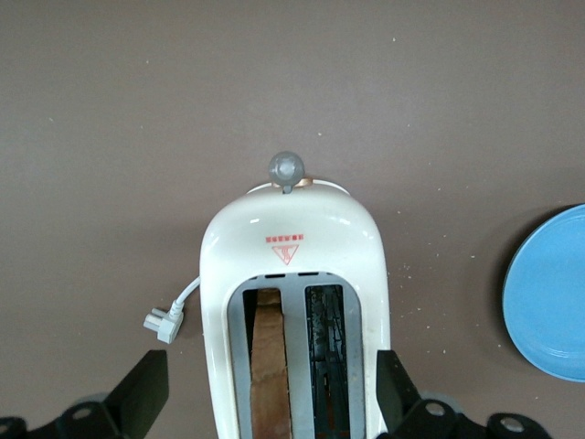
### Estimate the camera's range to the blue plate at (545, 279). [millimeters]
387 mm.

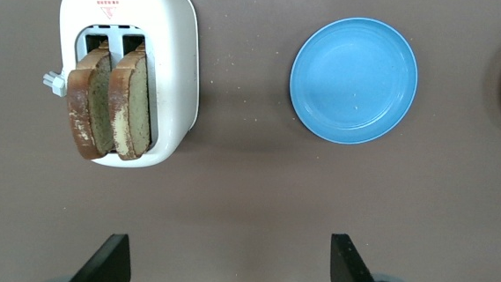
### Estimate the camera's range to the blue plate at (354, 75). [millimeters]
547 mm.

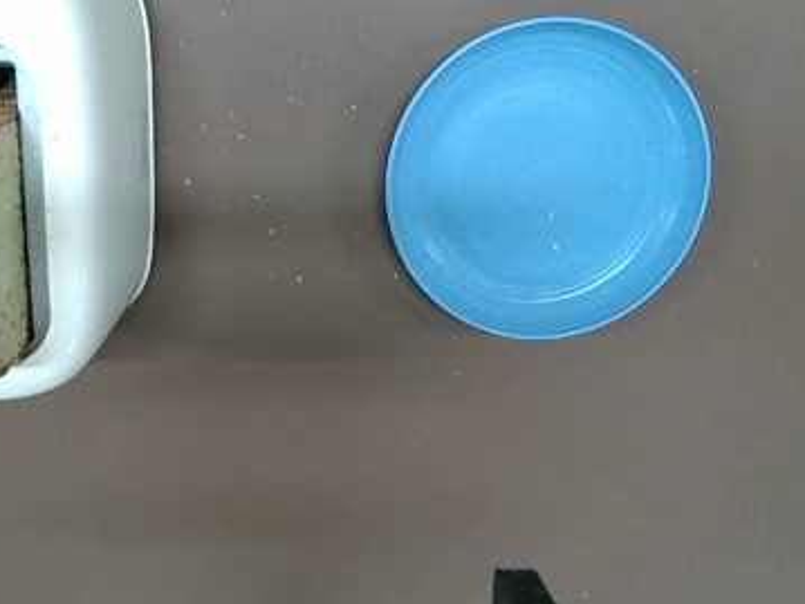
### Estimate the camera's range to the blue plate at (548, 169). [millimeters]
547 mm.

